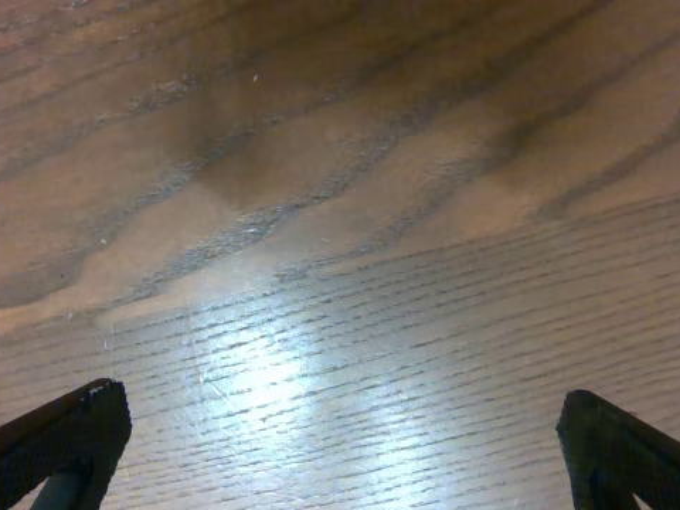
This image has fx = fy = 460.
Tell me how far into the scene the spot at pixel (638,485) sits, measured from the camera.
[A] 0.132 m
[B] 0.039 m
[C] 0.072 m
[C]
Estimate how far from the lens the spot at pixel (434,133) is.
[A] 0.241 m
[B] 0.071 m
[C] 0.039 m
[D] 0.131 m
[D]
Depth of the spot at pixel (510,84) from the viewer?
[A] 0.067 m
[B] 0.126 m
[B]
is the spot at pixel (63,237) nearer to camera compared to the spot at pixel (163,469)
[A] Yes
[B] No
[A]
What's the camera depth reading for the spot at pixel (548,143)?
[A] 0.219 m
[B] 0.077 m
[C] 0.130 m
[C]
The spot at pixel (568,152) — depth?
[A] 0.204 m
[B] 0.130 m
[B]
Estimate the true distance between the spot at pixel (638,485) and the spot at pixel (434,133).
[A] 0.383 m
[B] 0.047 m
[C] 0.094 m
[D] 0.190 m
[C]
